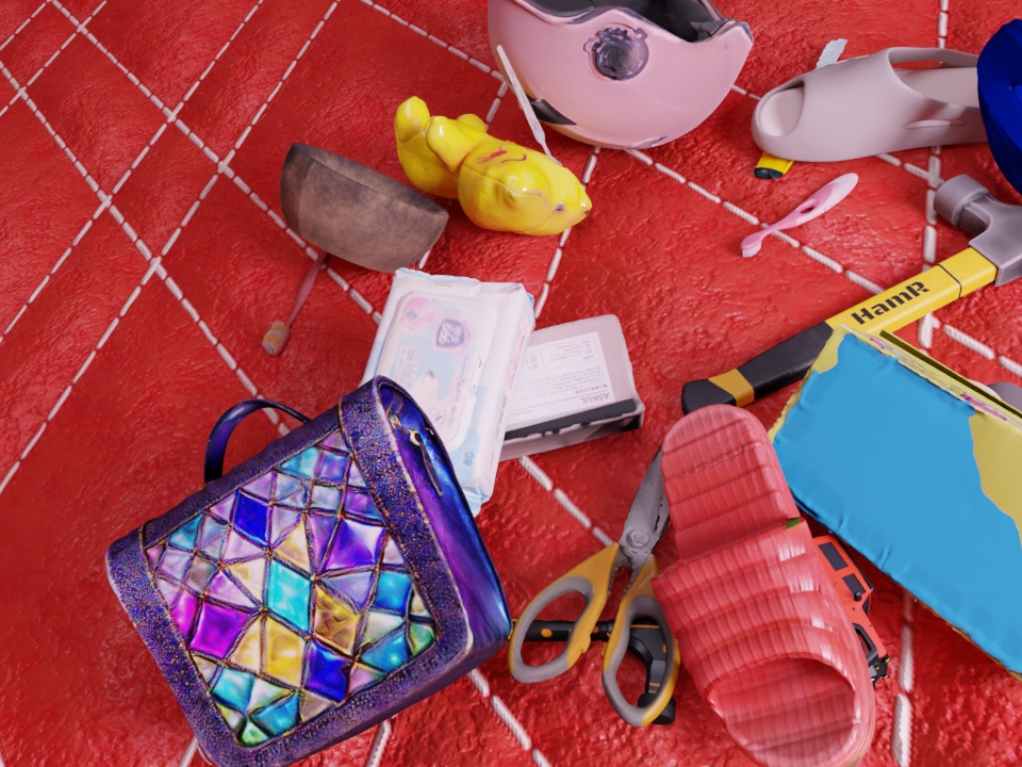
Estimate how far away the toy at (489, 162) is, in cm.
93.2
